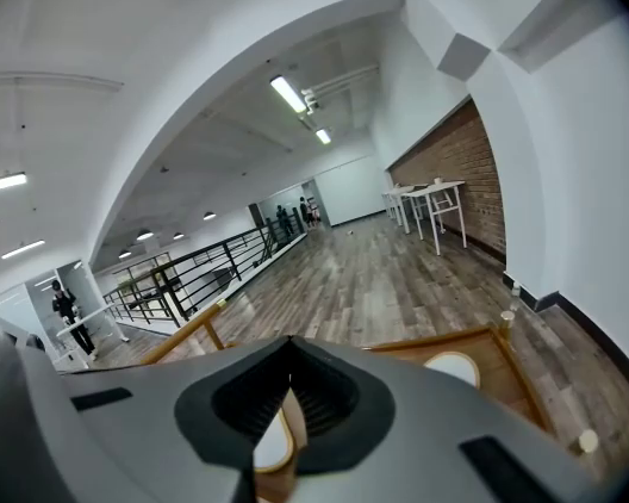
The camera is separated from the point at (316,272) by 9.6 feet.
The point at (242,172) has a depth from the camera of 17.6 feet.
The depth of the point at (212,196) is 17.5 feet.
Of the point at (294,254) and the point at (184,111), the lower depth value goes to the point at (184,111).
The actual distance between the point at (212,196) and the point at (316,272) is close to 15.6 feet.
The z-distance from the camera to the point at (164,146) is 4.3 feet.
